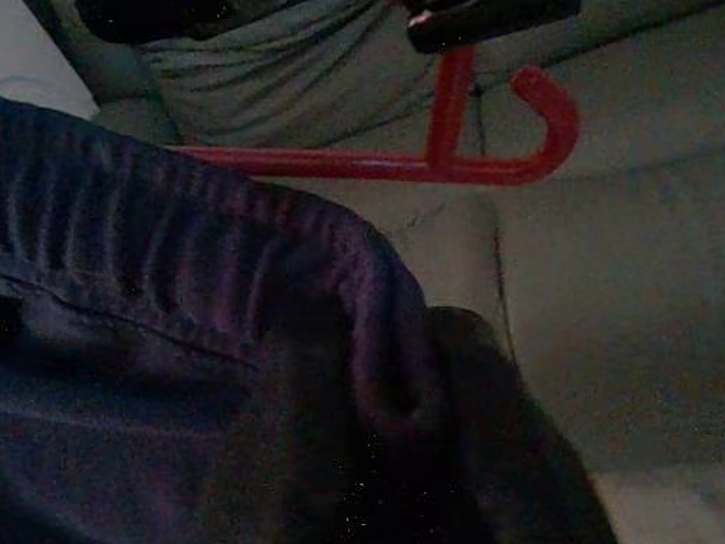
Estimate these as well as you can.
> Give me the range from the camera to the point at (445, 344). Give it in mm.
That's 76 millimetres.
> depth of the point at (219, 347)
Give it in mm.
Its depth is about 103 millimetres.
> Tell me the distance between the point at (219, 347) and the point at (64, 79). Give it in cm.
Best guess: 102.0 centimetres.
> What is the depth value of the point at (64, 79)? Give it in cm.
It's about 94.7 centimetres away.
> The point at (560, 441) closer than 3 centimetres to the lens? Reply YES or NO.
NO
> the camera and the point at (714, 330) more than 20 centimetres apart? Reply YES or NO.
YES
